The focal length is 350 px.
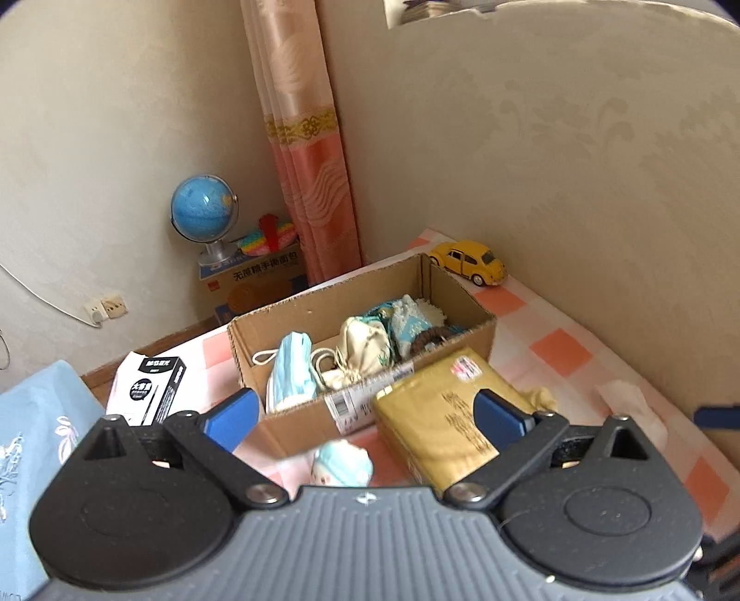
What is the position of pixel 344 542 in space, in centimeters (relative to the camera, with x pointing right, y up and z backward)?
(-0.4, -3.8, -4.8)

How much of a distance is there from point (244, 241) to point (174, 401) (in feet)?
2.668

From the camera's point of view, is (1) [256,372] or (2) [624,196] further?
(1) [256,372]

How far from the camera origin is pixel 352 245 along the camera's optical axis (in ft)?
3.066

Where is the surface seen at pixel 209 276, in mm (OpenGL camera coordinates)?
(-471, 104, -959)

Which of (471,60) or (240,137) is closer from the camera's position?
(471,60)

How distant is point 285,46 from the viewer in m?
0.572

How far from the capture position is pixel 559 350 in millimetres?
329

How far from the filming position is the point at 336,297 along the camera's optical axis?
1.204 feet

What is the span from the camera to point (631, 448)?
2.61 inches

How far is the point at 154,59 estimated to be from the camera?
27.78 inches

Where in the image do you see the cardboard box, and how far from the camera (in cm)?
[296, 416], 24.7 cm

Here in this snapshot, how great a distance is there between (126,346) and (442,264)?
4.193 feet

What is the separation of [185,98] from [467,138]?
0.936 metres

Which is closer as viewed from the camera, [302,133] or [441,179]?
[441,179]

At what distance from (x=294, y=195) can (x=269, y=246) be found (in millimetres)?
250

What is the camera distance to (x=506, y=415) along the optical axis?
0.337ft

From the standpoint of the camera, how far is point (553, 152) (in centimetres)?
30.3
